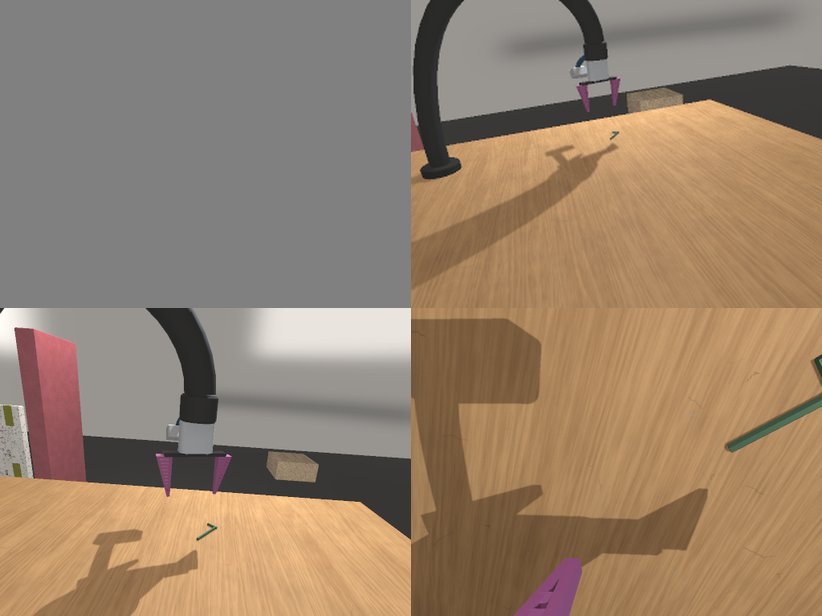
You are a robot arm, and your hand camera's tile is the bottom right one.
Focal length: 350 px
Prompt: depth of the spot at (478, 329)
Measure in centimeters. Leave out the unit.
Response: 17.5

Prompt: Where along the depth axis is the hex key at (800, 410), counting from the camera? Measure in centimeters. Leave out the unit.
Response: 15.7

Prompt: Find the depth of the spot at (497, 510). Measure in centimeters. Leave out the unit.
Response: 22.4

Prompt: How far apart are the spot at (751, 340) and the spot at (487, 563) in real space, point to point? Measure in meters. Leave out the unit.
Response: 0.215

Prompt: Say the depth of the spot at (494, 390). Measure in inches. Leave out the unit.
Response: 7.4

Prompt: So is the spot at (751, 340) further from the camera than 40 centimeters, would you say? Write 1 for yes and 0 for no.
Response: 0

